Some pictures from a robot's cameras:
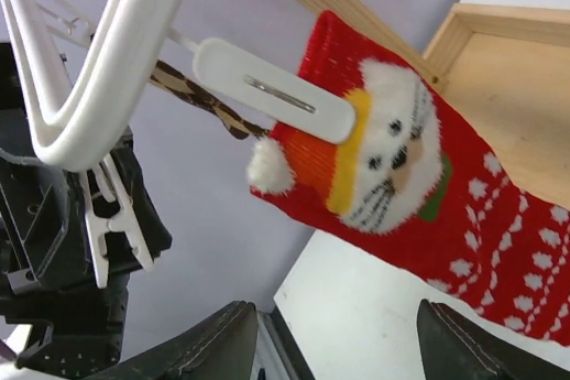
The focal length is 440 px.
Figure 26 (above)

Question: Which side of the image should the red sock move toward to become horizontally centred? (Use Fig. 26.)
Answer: left

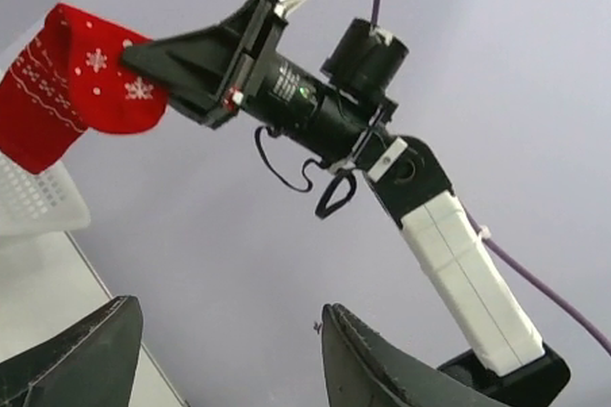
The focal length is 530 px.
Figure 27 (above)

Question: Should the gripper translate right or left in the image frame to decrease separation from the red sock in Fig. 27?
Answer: left

